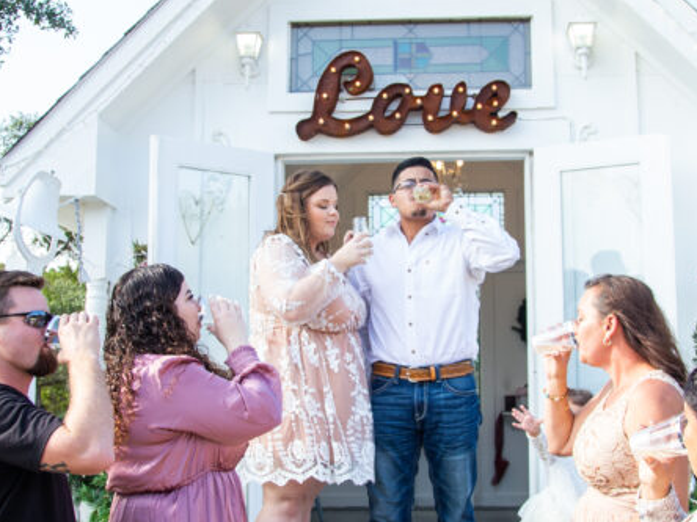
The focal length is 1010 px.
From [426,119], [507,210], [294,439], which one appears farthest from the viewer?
[507,210]

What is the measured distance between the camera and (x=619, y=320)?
3.33 m

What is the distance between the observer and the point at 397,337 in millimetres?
4933

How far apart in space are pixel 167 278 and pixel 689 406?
177 centimetres

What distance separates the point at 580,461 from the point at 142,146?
4204 mm

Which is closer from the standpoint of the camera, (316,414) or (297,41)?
(316,414)

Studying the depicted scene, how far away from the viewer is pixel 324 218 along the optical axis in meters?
4.70

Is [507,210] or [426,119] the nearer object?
[426,119]

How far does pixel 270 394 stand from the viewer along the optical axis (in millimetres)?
3280

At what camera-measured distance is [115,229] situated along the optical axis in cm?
659

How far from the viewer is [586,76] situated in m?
6.58

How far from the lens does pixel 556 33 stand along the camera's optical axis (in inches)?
262

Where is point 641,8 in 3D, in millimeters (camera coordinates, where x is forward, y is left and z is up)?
(6180, -1801, 1553)

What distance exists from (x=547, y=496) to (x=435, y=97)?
8.90 ft

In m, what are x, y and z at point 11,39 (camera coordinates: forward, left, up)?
(12.29, 3.98, 2.62)

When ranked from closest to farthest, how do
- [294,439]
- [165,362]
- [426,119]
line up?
[165,362]
[294,439]
[426,119]

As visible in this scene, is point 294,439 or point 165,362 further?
point 294,439

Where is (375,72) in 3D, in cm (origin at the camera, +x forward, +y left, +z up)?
(673, -19, 124)

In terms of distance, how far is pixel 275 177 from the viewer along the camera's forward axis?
666cm

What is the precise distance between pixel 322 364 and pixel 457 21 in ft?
9.87

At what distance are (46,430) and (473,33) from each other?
4.80 m

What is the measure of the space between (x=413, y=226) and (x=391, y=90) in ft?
5.27

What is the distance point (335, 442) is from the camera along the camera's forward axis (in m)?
4.68
